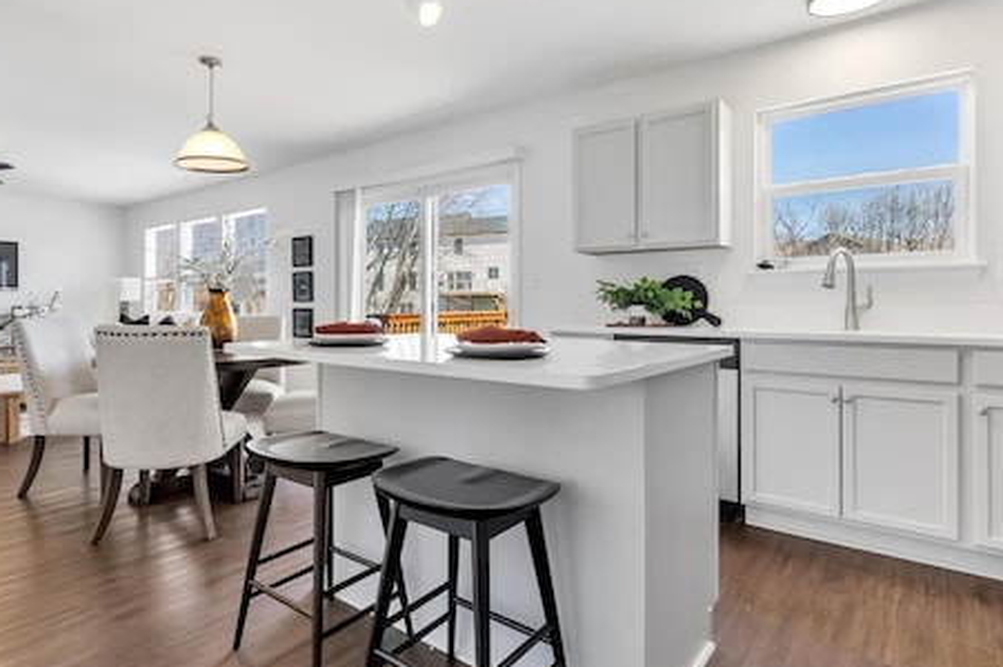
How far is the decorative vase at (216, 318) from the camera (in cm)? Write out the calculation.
Opposite edges: (209, 289), (225, 345)
Real span ≈ 32.3 cm
Apparent span = √((225 − 209)² + (345 − 289)²) = 58 px
Focal length ≈ 590 px
Depth = focal length × real span ÷ apparent span = 590 × 32.3 ÷ 58 = 328.6 cm
